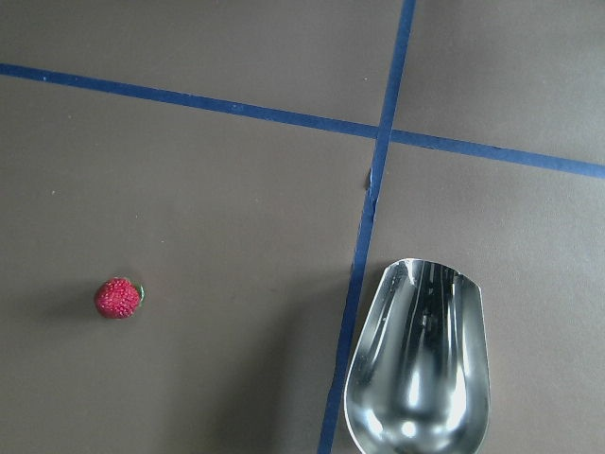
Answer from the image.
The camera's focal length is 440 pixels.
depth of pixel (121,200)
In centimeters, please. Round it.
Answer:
36
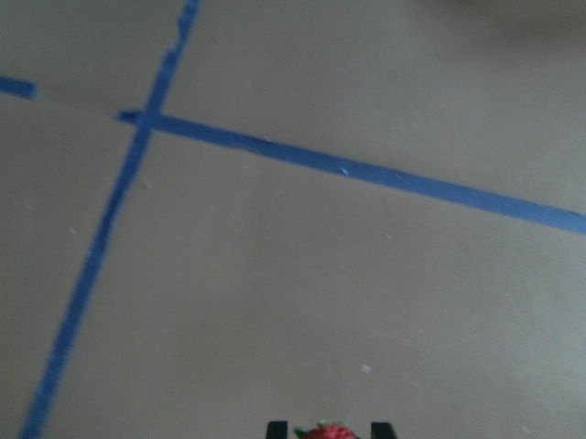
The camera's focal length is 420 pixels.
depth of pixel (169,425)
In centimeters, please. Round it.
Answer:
20
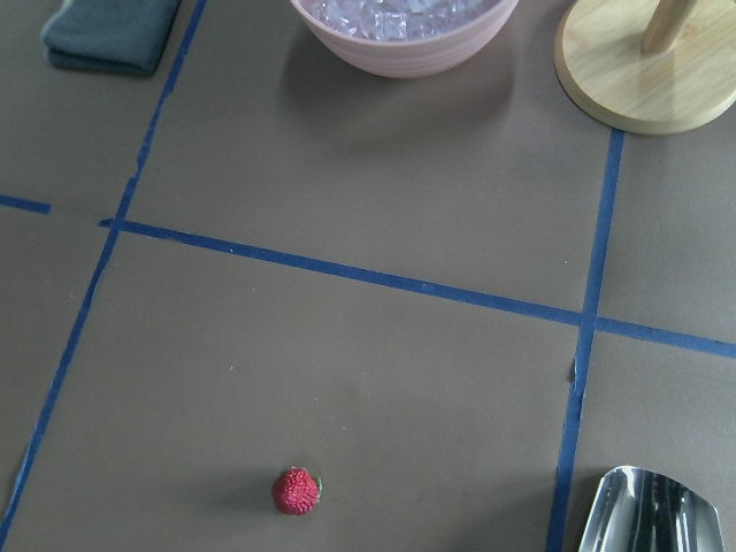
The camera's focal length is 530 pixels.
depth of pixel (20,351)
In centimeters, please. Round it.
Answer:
45
